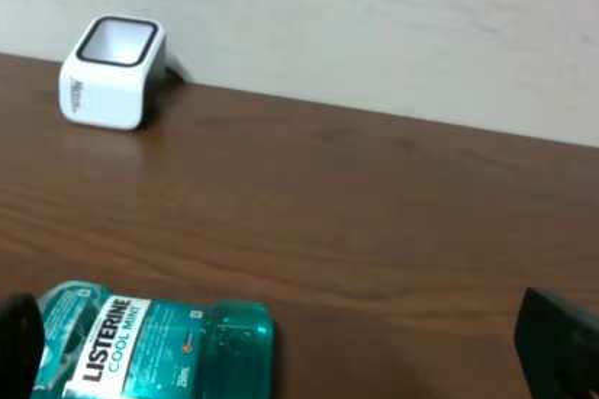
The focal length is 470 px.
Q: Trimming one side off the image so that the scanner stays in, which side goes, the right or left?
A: right
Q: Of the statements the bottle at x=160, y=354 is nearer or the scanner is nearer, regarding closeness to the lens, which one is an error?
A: the scanner is nearer
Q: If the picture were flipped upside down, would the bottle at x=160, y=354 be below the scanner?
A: no
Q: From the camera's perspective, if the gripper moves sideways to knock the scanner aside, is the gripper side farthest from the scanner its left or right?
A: right
